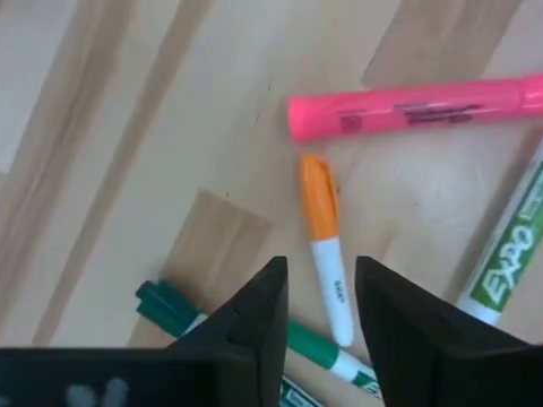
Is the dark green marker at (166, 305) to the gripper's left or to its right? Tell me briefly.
Going by the photo, left.
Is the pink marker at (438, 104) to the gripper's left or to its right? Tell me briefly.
Going by the photo, right.
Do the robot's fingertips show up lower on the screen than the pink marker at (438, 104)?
Yes.
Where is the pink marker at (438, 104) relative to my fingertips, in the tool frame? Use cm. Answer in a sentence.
Go 4.9 cm right, 4.2 cm up and 5.4 cm forward.
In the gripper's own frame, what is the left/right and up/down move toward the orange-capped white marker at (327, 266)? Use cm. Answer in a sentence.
It's 0.7 cm right and 2.5 cm down.
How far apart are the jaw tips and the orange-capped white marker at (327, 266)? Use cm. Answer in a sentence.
Distance is 5.2 cm.
